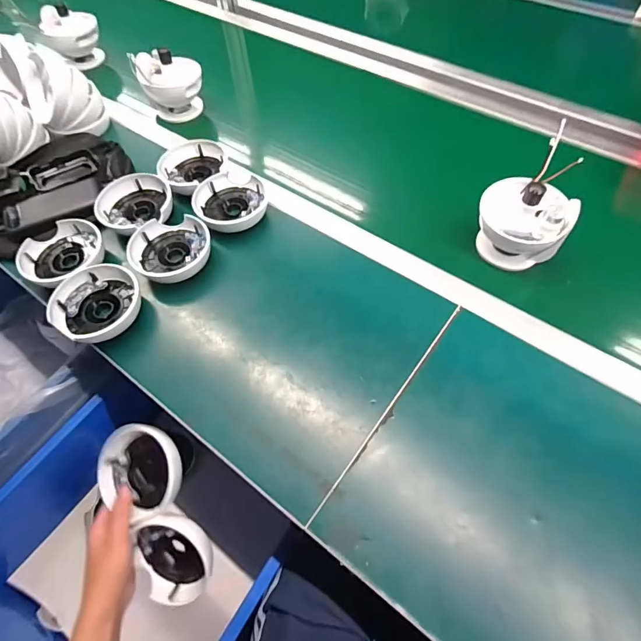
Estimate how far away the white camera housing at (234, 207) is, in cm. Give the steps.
Opposite edges: (190, 203), (267, 203)
True size ≈ 12.7 cm
Size in pixels = 267 − 190 = 77 px
Focal length ≈ 400 px
Depth = focal length × true size ÷ size in pixels = 400 × 12.7 ÷ 77 = 66.0 cm
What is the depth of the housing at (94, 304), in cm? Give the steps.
Opposite edges: (46, 304), (141, 303)
True size ≈ 13.1 cm
Size in pixels = √((141 − 46)² + (304 − 303)²) = 95 px
Depth = focal length × true size ÷ size in pixels = 400 × 13.1 ÷ 95 = 55.2 cm
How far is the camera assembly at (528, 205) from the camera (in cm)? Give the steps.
Opposite edges: (478, 255), (583, 160)
True size ≈ 19.7 cm
Size in pixels = √((583 − 478)² + (255 − 160)²) = 142 px
Depth = focal length × true size ÷ size in pixels = 400 × 19.7 ÷ 142 = 55.5 cm
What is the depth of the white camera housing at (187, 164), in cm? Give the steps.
Opposite edges: (168, 183), (218, 143)
True size ≈ 11.3 cm
Size in pixels = √((218 − 168)² + (183 − 143)²) = 64 px
Depth = focal length × true size ÷ size in pixels = 400 × 11.3 ÷ 64 = 70.6 cm
